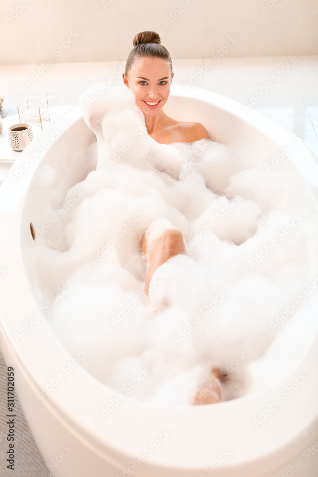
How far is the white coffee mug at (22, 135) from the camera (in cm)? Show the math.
Edge pixels: (20, 123), (20, 151)
Actual span ≈ 12.2 cm
Span in pixels = 151 - 123 = 28 px
Focal length ≈ 440 px
Distance from the camera = focal length · actual span / span in pixels = 440 · 12.2 / 28 = 191.7 cm
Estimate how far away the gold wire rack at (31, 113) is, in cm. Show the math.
Edge pixels: (41, 97), (41, 129)
Actual span ≈ 15.3 cm
Span in pixels = 129 - 97 = 32 px
Distance from the camera = focal length · actual span / span in pixels = 440 · 15.3 / 32 = 210.4 cm
